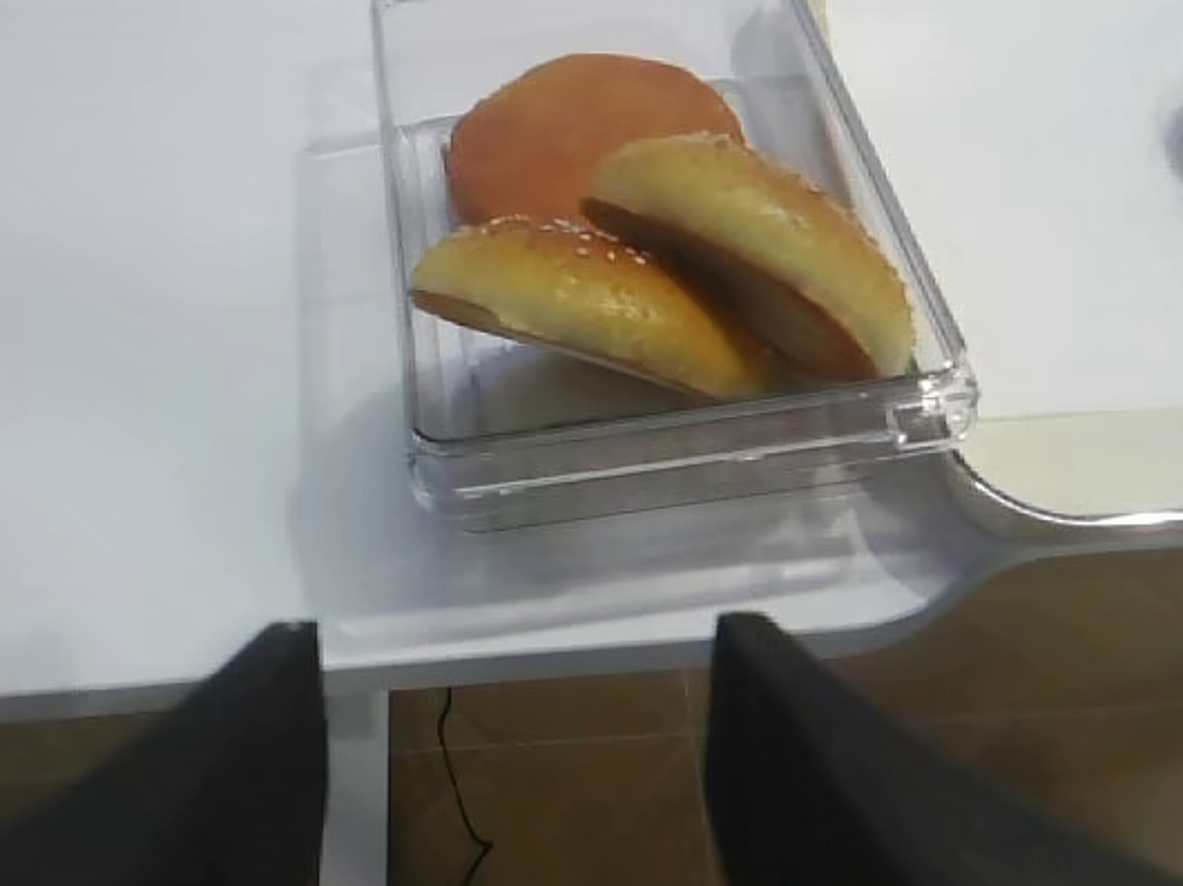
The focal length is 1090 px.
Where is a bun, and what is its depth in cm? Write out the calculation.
Position in the image: (568, 289)
Edges: (431, 249), (764, 348)
Size in pixels = sqrt((764 - 431)^2 + (348 - 249)^2) = 347 px
True size: about 8.2 cm
Depth = focal length * true size / size in pixels = 1090 * 8.2 / 347 = 25.8 cm
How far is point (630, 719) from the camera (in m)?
1.15
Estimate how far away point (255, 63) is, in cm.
42.8
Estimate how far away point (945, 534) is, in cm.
28.8
